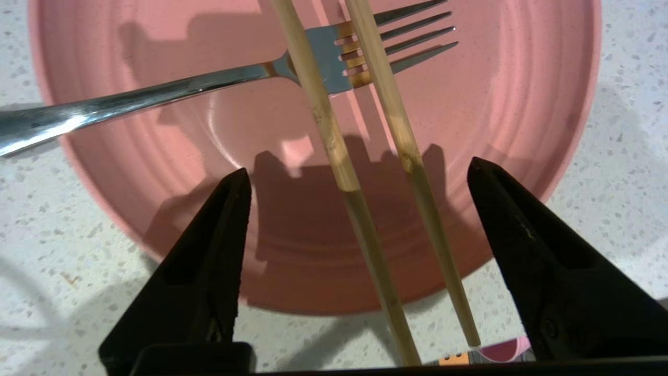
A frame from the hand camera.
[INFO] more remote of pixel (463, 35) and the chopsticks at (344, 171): pixel (463, 35)
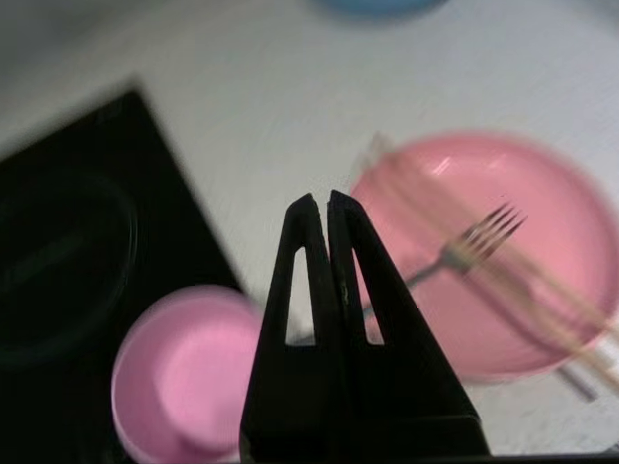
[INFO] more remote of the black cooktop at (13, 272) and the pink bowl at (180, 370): black cooktop
